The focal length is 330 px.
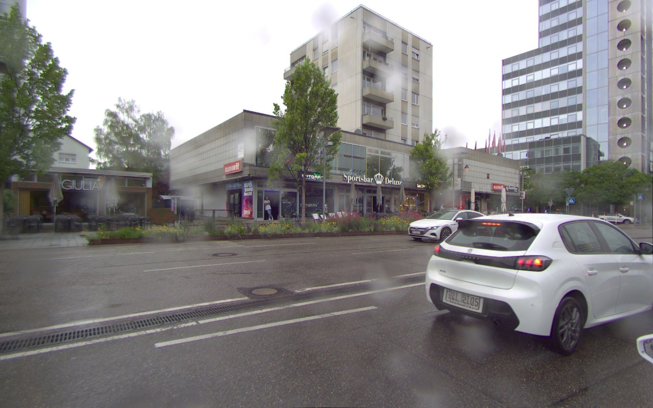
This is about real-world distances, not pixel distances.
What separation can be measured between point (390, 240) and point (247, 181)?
1470 cm

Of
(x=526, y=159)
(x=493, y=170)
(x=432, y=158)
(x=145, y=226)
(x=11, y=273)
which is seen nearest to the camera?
(x=11, y=273)

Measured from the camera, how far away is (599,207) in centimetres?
6640

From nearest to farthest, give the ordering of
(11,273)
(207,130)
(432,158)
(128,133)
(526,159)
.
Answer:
(11,273) < (207,130) < (432,158) < (128,133) < (526,159)

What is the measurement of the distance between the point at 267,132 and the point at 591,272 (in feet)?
87.3

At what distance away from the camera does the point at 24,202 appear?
23.9 meters

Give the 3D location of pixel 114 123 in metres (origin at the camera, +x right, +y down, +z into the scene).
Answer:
(-37.31, -13.79, 58.22)

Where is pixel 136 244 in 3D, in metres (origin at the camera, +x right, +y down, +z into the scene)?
(-6.88, 1.32, 11.99)

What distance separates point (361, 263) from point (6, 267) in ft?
26.3

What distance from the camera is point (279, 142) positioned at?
74.0ft

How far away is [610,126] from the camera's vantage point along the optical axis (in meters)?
63.5

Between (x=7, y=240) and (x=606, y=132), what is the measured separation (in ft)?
276

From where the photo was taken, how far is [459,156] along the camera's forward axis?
36.6 m

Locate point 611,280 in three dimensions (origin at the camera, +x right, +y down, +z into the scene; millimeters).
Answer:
(3431, 862, 4063)

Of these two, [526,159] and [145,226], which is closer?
[145,226]

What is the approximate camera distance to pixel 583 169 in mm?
61897

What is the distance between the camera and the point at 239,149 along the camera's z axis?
24.6 metres

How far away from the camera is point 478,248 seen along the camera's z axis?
348cm

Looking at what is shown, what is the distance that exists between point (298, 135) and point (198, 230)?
9557 mm

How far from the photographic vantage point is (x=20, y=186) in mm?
23811

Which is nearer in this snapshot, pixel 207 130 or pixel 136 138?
pixel 207 130

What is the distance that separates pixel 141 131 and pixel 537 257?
243ft

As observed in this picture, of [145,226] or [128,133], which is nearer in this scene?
[145,226]
